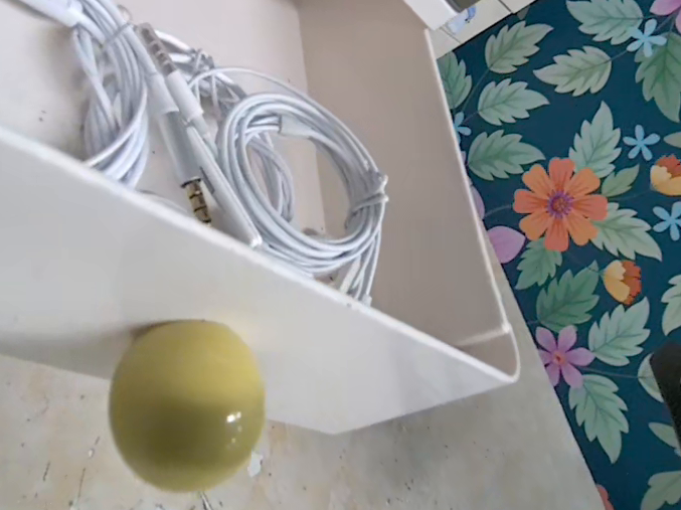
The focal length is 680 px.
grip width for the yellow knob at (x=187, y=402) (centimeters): 3
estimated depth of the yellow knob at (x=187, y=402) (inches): 4
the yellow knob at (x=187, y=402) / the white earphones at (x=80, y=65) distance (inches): 3
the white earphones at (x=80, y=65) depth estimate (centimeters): 16
